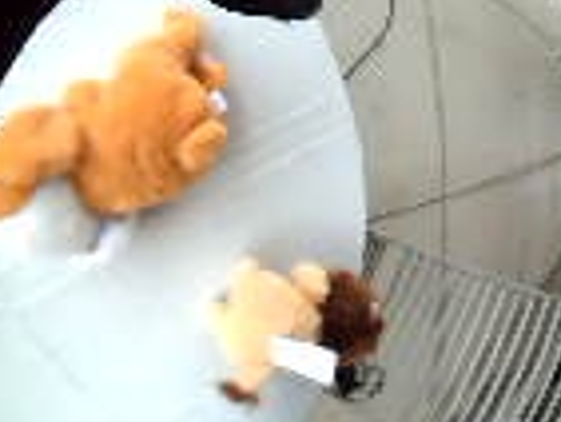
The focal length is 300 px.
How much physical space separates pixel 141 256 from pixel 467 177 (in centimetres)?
197.8

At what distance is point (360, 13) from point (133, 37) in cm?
135.7

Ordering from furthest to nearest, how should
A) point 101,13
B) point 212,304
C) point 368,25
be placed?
point 368,25, point 212,304, point 101,13

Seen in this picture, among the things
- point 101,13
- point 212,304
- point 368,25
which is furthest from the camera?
point 368,25

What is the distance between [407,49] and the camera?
1.347 meters

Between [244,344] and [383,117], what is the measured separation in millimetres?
1335

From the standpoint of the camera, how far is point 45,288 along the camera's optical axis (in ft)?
0.593

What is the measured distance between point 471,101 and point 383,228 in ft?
3.599

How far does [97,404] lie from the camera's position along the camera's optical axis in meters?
0.202

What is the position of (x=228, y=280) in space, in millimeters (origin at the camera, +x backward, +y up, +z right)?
(-242, -57, -42)

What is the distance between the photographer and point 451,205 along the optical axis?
1.643m

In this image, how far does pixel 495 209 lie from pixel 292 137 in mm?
2299

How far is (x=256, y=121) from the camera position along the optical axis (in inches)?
9.18

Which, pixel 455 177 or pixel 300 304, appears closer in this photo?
pixel 300 304

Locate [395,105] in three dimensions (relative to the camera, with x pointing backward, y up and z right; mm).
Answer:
(-1349, 514, 562)

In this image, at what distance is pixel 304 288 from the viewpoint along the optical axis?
0.233m

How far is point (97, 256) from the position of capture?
17.0cm

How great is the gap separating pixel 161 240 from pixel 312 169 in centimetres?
13.8

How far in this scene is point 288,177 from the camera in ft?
0.826

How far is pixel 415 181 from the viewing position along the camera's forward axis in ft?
4.818

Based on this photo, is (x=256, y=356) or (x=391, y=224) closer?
(x=256, y=356)

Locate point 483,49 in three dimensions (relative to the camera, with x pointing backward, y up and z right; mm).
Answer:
(-1660, 1130, 1430)

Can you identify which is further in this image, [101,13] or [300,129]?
[300,129]
